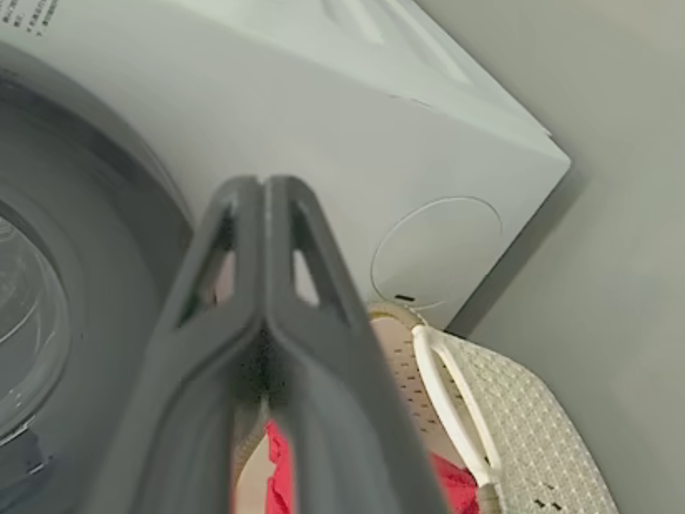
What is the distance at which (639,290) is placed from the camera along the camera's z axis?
22.56 inches

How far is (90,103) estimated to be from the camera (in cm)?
43.2

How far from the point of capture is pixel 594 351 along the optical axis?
591 millimetres

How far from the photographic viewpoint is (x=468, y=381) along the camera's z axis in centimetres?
51.6

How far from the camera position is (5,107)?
393 mm

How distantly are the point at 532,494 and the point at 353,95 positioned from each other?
25.3cm

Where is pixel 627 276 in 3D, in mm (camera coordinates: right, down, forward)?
(191, 12, 584)

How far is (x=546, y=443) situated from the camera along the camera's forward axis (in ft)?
1.729

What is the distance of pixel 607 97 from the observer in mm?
639

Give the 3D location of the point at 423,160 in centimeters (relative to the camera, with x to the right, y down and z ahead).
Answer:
(5.2, -6.5, 55.5)

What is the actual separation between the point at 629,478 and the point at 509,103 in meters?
0.287

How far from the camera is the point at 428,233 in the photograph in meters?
0.595

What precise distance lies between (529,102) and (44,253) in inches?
16.70

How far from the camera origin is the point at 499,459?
47.4cm

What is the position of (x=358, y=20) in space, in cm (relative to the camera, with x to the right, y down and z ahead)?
(1.1, -18.5, 63.1)

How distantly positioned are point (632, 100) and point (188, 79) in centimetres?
34.0
